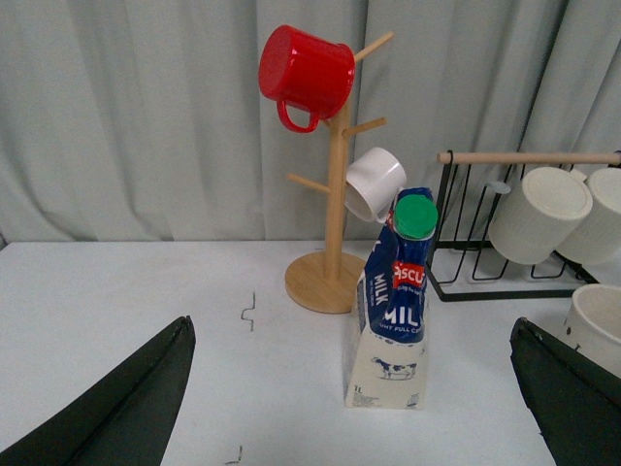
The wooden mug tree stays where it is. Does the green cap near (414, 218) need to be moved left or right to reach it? Left.
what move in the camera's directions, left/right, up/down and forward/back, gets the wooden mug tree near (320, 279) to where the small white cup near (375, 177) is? Right 0.062 m, up 0.125 m and back 0.066 m.
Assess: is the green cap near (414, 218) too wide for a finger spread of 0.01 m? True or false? True.
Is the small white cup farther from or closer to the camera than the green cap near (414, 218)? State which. Farther.
